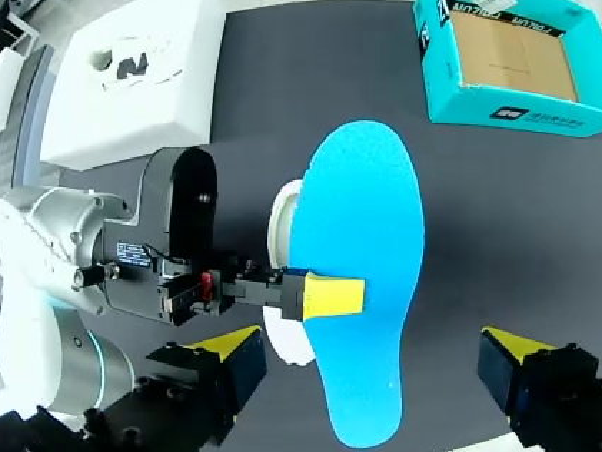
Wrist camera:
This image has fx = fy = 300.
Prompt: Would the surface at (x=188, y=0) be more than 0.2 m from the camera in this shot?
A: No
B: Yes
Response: B

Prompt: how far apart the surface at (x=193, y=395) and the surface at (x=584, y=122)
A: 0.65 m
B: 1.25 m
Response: A

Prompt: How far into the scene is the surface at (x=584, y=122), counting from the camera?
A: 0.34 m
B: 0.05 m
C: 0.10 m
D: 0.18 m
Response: A

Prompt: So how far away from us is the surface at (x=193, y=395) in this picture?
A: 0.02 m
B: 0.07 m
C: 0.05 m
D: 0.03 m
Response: B

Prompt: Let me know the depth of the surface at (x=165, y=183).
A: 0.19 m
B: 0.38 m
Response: A

